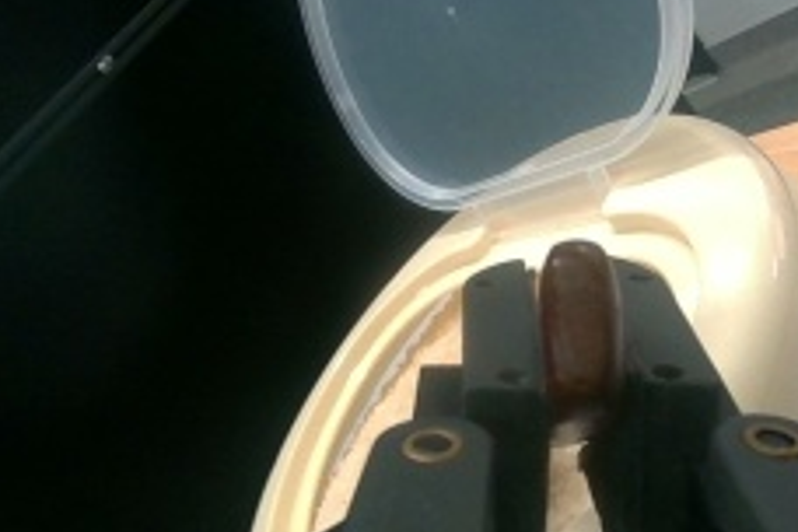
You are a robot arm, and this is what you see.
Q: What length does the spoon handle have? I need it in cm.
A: 2.4
